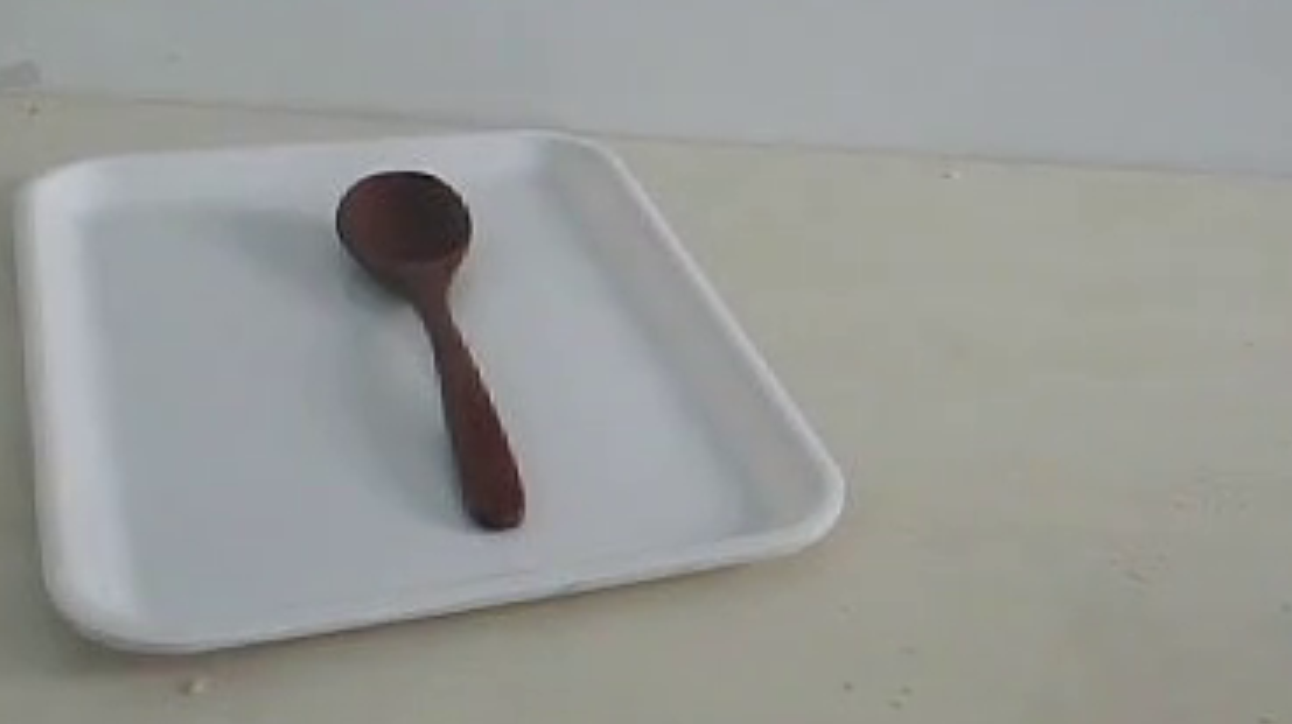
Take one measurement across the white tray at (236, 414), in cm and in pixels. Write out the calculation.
Actual size: about 19.7 cm
Edge pixels: (34, 413), (756, 353)
Apparent size = sqrt((756 - 34)^2 + (413 - 353)^2) = 724 px
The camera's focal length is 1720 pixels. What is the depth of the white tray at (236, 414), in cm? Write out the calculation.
Depth = focal length * actual size / apparent size = 1720 * 19.7 / 724 = 46.8 cm
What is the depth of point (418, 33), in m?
0.628
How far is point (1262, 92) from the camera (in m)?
0.674
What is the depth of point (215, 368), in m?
0.496
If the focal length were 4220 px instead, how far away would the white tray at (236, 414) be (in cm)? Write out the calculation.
Depth = focal length * actual size / apparent size = 4220 * 19.7 / 724 = 114.8 cm
